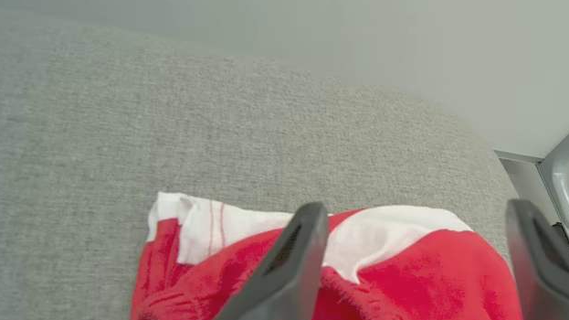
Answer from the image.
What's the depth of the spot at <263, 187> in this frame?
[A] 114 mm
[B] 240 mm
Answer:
[B]
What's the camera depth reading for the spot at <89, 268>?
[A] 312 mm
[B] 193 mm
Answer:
[B]
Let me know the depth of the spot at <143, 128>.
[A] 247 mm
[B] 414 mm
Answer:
[A]
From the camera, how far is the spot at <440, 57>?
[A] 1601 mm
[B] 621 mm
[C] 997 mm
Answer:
[B]
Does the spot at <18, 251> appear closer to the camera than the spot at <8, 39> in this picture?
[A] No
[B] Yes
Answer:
[B]
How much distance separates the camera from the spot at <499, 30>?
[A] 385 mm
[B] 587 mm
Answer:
[B]
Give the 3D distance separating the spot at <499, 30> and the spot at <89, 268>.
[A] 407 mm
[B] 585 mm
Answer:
[B]
